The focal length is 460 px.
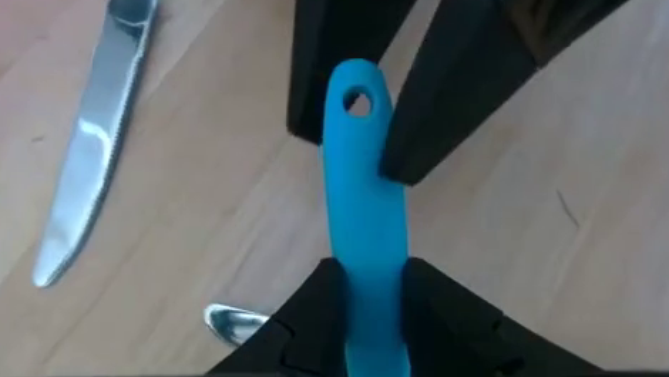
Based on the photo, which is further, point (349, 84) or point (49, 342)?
point (49, 342)

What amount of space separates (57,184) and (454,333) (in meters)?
0.129

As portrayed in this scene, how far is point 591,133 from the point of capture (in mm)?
149

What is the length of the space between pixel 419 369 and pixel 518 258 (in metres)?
0.066

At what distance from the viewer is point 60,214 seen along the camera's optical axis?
0.138 m

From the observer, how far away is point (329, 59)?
0.357ft

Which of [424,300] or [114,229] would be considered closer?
[424,300]

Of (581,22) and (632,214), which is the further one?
(632,214)

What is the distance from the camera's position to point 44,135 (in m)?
0.146

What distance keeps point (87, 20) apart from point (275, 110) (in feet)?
0.242

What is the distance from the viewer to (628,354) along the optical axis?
13.3cm

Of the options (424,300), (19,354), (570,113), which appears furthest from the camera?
(570,113)

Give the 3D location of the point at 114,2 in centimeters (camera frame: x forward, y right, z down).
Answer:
(15.3, -7.4, -6.3)

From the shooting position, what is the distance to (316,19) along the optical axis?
0.106 m

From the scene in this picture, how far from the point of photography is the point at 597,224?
14.2cm

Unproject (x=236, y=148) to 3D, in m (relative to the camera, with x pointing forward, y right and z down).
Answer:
(0.146, -0.031, -0.013)

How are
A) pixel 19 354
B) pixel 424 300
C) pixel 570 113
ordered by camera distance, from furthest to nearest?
pixel 570 113 > pixel 19 354 > pixel 424 300

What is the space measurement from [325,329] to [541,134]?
111 mm

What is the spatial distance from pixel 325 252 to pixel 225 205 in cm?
3.4

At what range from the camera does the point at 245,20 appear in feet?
0.516

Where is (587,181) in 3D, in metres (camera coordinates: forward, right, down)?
(0.145, 0.079, -0.002)

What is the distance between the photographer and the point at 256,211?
14.1 centimetres
